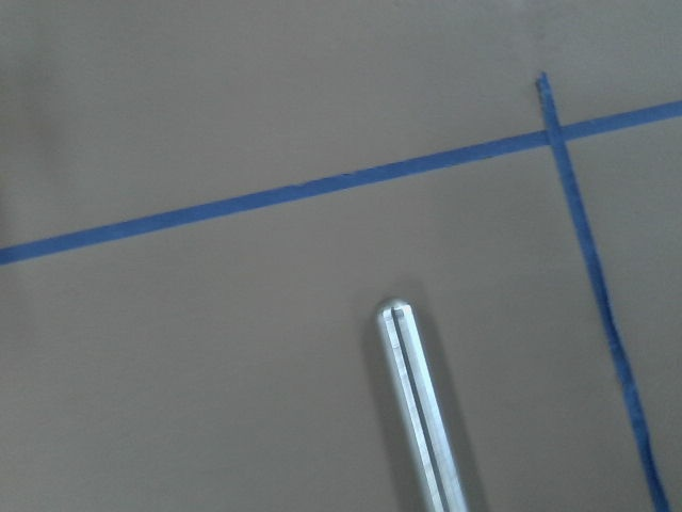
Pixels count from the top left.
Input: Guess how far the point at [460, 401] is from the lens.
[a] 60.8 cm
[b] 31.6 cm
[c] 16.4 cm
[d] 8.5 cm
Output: [b]
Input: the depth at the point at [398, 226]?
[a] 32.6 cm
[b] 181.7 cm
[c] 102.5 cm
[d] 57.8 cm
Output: [a]
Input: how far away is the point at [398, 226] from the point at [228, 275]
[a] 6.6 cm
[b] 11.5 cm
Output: [b]
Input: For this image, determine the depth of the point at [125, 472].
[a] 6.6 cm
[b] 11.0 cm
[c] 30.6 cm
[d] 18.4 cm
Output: [c]
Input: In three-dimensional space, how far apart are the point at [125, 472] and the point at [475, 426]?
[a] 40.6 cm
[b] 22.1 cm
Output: [b]
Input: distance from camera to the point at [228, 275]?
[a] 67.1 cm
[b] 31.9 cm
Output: [b]
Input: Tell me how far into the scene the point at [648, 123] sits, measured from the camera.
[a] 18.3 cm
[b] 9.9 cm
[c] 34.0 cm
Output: [c]
